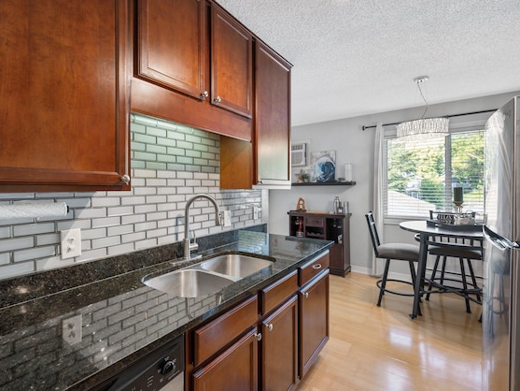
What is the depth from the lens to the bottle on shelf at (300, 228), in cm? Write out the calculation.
Edge pixels: (299, 217), (299, 237)
Actual size across the view ~ 32.6 cm
Size in pixels = 237 - 217 = 20 px
Focal length ~ 280 px
Distance from the camera = focal length * actual size / size in pixels = 280 * 32.6 / 20 = 456.4 cm
